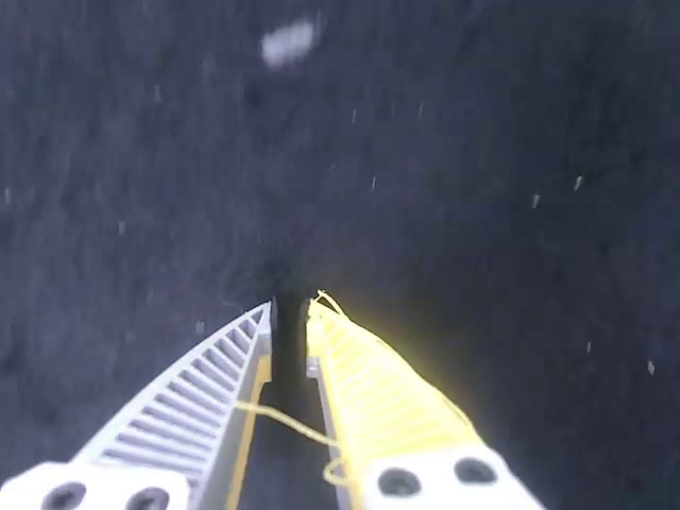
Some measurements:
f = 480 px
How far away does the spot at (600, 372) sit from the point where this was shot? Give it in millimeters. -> It's roughly 132 millimeters from the lens.
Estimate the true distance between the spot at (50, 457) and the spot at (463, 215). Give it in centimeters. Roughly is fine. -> It comes to 13 centimeters.
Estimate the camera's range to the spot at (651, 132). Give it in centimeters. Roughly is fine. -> I'd say 13 centimeters.
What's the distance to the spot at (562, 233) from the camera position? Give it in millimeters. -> Approximately 129 millimeters.
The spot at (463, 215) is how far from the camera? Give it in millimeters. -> 128 millimeters or so.
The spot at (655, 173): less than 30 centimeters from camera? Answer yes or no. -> yes
